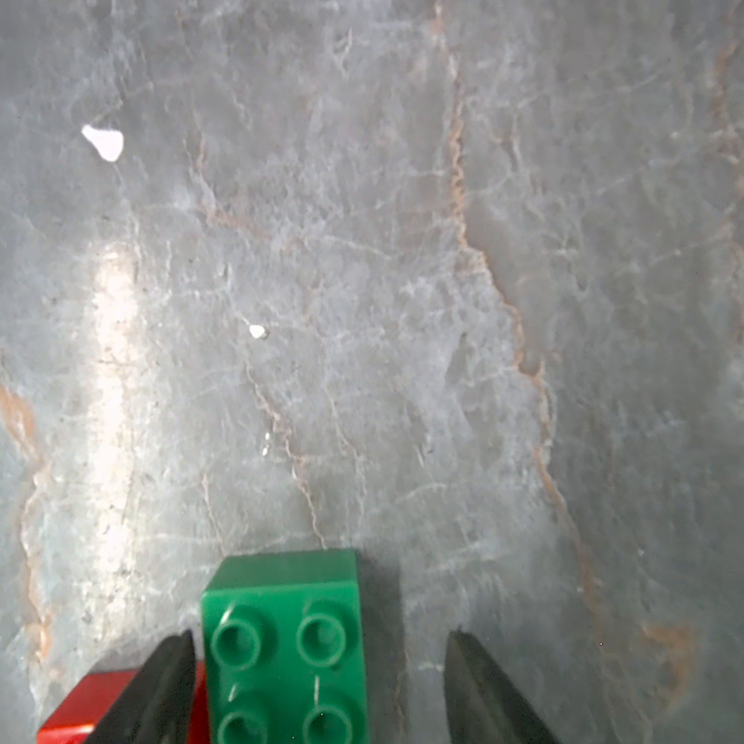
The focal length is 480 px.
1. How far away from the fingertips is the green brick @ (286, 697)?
Roughly 10mm.
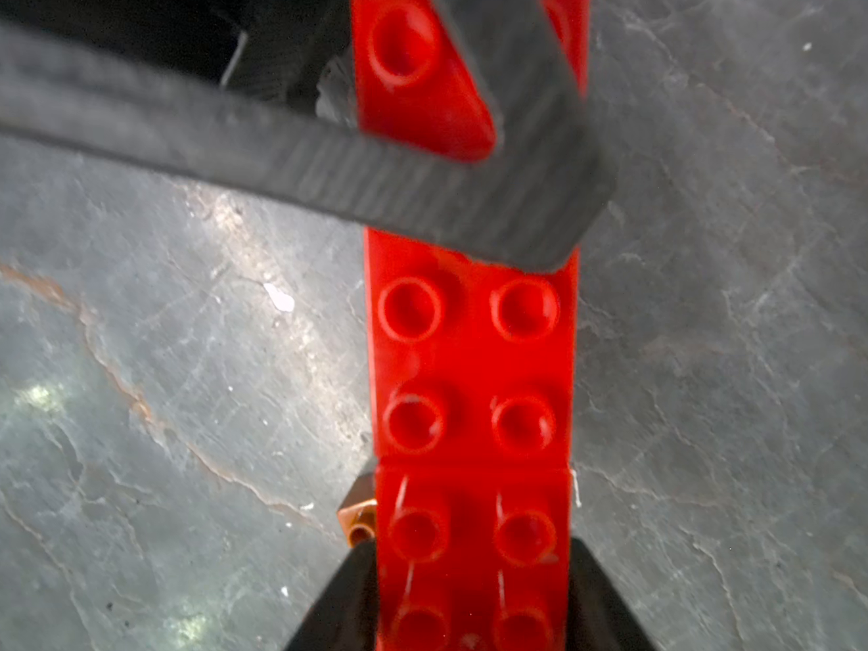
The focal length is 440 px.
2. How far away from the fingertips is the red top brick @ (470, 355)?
Roughly 53mm.
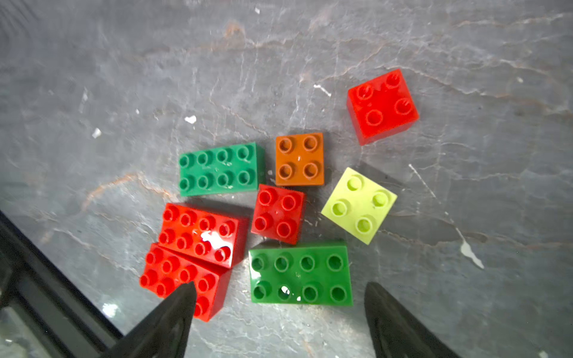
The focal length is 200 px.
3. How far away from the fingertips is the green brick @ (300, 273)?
Roughly 31mm.
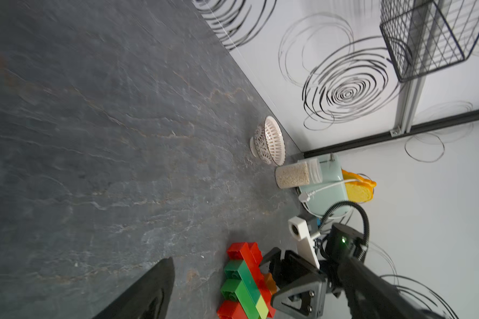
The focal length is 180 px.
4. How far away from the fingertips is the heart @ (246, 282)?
Roughly 225mm.
